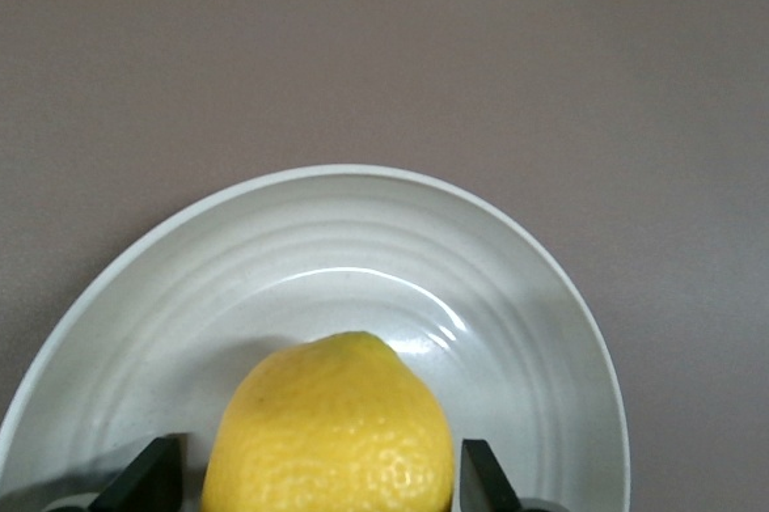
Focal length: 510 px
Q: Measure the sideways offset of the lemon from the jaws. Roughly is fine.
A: Just about 4mm right.
